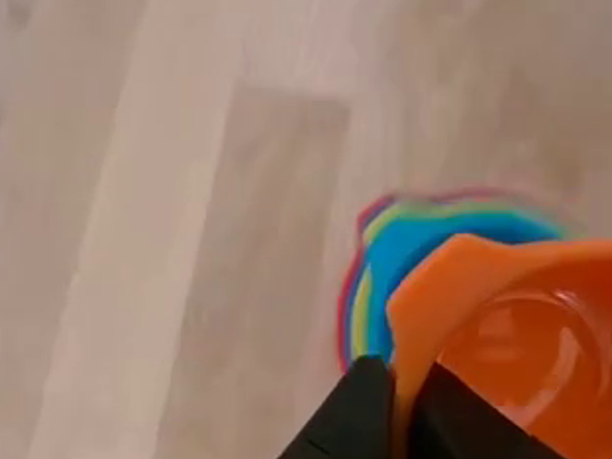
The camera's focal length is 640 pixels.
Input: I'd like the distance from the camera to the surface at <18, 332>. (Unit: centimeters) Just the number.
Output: 24.8
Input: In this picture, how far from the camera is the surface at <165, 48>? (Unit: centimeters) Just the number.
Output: 27.3
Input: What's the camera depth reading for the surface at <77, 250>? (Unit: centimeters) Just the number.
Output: 25.4
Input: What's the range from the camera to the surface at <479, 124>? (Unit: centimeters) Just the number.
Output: 25.2
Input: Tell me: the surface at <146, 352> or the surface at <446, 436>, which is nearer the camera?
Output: surface at <446, 436>
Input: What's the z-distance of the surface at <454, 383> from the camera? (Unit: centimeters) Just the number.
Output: 8.9
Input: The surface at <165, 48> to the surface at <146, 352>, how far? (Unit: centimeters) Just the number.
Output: 12.5
